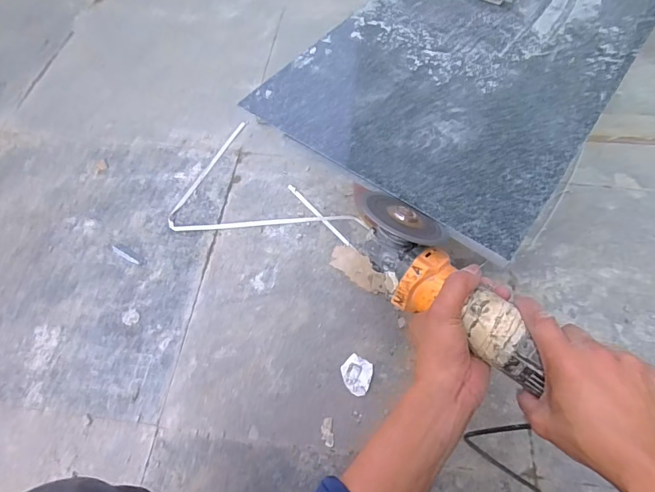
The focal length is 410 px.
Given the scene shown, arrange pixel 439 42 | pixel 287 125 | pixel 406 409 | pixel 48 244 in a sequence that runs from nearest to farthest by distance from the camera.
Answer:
pixel 406 409 < pixel 287 125 < pixel 439 42 < pixel 48 244

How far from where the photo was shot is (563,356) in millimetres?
341

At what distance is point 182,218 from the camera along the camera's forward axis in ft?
2.89

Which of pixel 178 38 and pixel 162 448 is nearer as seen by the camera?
pixel 162 448

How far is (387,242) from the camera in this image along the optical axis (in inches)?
17.16

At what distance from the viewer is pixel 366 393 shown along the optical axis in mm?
697

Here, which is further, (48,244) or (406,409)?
(48,244)

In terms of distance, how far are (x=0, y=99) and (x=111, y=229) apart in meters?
0.58

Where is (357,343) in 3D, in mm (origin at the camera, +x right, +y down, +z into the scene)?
(54, 177, 743)

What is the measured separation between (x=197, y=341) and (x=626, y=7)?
3.017ft

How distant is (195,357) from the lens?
73.3 cm

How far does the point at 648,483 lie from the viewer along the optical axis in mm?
288

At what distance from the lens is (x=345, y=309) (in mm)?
776

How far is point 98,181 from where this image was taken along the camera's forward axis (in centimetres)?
93.0

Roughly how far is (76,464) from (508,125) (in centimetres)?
81.4

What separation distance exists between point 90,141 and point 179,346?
0.61 m

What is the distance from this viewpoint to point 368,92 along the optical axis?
56.8cm

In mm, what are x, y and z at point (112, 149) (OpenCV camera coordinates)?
(-520, -232, 991)

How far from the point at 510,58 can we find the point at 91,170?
0.89 metres

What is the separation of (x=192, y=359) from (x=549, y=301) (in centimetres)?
67.1

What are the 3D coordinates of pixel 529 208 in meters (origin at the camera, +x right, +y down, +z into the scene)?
(0.227, -0.043, 0.461)

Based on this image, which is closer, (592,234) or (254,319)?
(254,319)

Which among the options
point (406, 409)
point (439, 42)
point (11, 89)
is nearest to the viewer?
point (406, 409)
